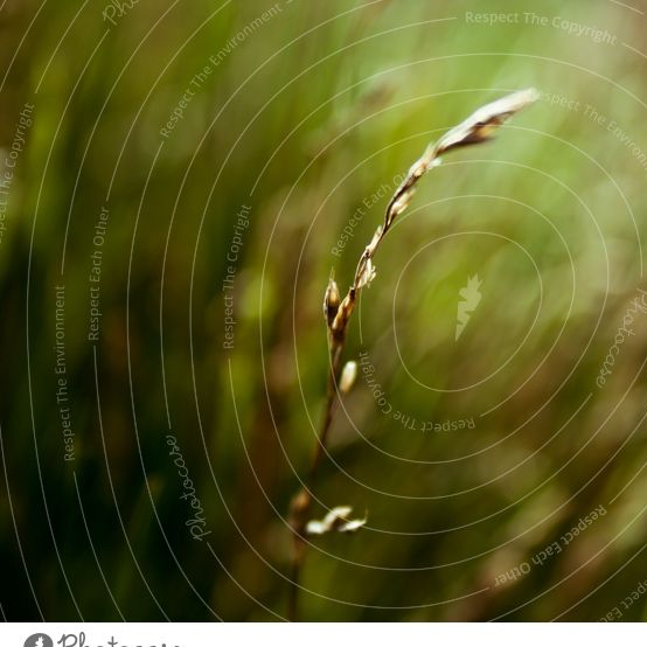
### Find the depth of the dry straw at (345, 308). Report lengths in inches.
7.5

### Is the spot at pixel (418, 515) at less than 15 inches from the camera? Return a boolean.
true

### How distant is the dry straw at (345, 308) from the spot at pixel (169, 51) (inches)?
2.7

### need distance the spot at pixel (519, 583) to the spot at pixel (110, 46)
Report lengths in inches.
4.9

### What's the depth to the spot at pixel (169, 51) (inches)?
8.7

### How much distance separates the camera from the spot at pixel (519, 583) (inches)?
8.9

